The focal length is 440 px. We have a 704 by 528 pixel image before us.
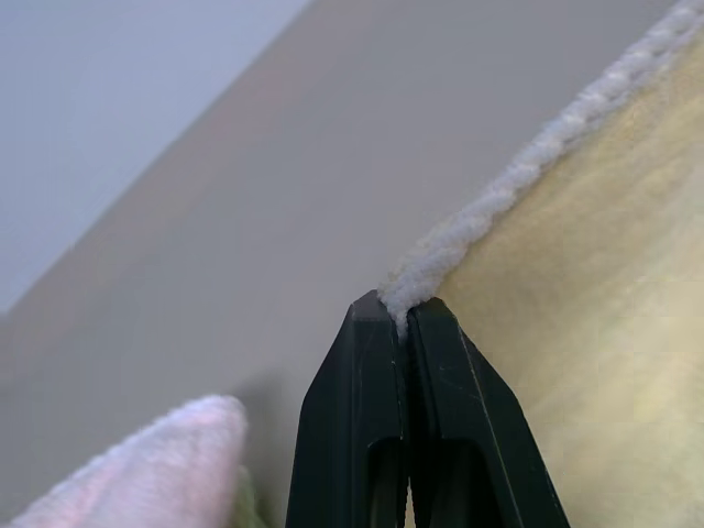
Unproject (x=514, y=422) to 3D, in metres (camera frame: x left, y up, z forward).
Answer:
(-0.024, -0.023, 0.064)

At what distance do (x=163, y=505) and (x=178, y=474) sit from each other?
1.2 centimetres

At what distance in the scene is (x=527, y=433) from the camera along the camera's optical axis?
0.206ft

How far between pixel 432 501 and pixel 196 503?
136 mm

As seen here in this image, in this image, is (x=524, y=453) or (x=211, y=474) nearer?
(x=524, y=453)

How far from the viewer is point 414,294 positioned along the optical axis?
87 mm

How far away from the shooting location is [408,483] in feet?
0.225

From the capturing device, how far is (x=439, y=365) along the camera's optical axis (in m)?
0.069

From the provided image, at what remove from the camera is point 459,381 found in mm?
67

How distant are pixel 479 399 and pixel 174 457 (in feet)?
0.536

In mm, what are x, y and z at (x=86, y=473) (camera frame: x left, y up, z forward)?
(124, -97, 200)

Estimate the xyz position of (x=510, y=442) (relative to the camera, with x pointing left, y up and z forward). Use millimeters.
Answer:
(-22, -25, 61)

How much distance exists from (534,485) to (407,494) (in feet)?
0.063

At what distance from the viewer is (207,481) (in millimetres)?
173

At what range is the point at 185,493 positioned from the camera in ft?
0.556

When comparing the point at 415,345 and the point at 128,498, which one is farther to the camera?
the point at 128,498

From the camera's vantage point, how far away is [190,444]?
18.6 cm

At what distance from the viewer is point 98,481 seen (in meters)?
0.192

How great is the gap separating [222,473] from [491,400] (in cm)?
15.0
